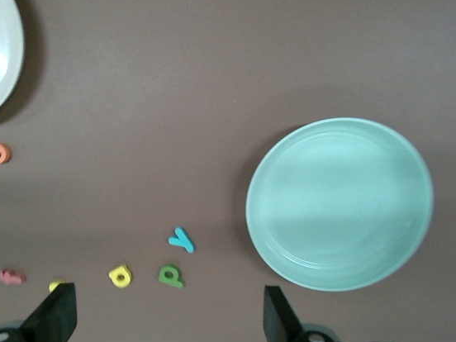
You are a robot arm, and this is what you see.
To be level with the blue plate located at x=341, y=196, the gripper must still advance 8.1 in.
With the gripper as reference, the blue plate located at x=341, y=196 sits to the right.
